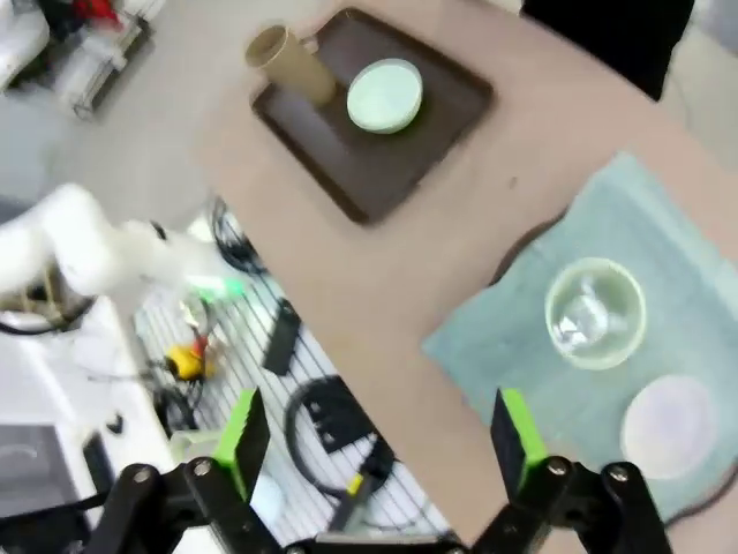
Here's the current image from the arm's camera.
Comparing the point at (x=144, y=403) and the point at (x=644, y=380), the more distant object is the point at (x=144, y=403).
The camera is separated from the point at (x=189, y=117) by 212.8 cm.
From the camera's viewpoint, the closer of the point at (x=236, y=95) and the point at (x=407, y=391) is the point at (x=407, y=391).
When the point at (x=504, y=224) and the point at (x=147, y=260) are compared by camera distance, the farther is the point at (x=147, y=260).
